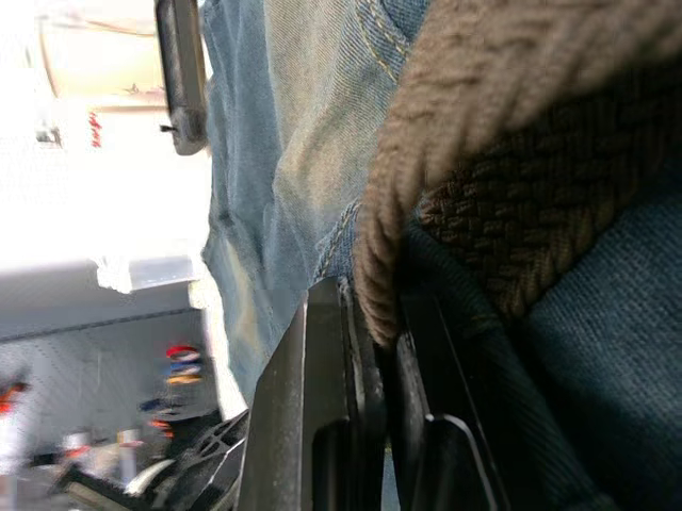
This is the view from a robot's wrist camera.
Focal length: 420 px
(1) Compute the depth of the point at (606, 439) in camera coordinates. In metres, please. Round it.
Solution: 0.07 m.
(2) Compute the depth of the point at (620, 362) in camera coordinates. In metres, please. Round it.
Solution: 0.07 m.
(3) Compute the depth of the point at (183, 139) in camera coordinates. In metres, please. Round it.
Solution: 0.49 m.
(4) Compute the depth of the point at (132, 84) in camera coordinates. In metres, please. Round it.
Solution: 0.54 m.
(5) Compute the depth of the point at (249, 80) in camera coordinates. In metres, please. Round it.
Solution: 0.22 m.
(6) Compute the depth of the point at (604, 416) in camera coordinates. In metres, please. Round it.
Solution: 0.07 m.
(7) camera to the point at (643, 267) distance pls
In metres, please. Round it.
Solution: 0.07 m.
